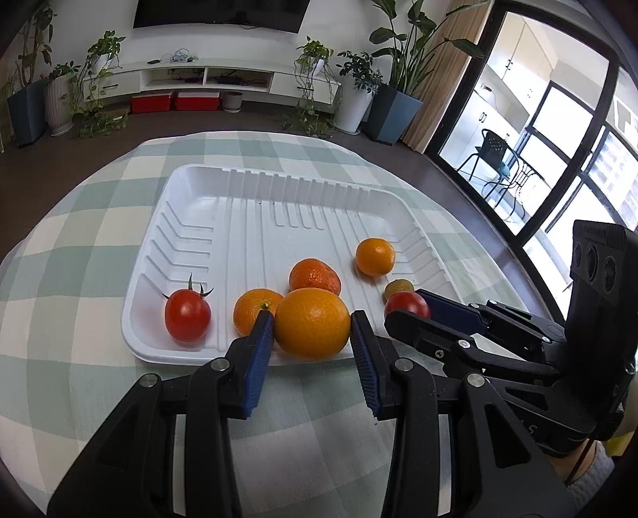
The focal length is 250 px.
### If both were the same real size, which would look bigger in the photo: the stemmed small tomato at 188,321 or the small orange at 375,257? Format: JSON
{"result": "the stemmed small tomato"}

### After rotating this photo by 180 degrees, is the small orange at 375,257 to the right or left of the stemmed small tomato at 188,321? Format: JSON
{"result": "left"}

### Starting at the middle of the photo, does the path to the stemmed small tomato at 188,321 head towards or away from the right border? Format: JSON
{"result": "away from"}

### Which of the stemmed small tomato at 188,321 or the small orange at 375,257 could the wrist camera touch with a shorter straight move? Format: JSON
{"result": "the stemmed small tomato"}

